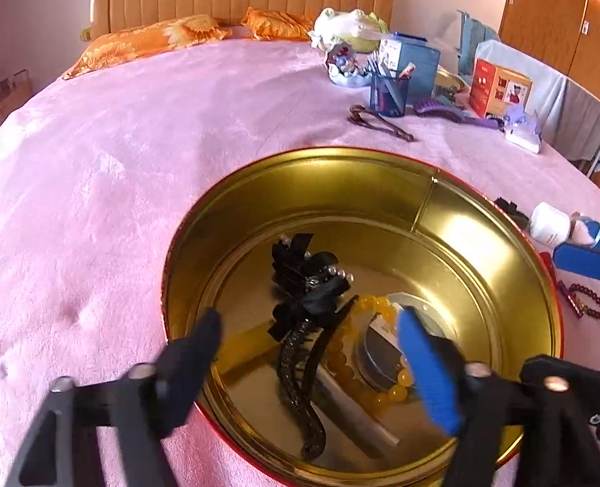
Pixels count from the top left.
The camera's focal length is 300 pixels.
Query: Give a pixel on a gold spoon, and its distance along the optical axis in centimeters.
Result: This image doesn't seem to have a gold spoon in it.
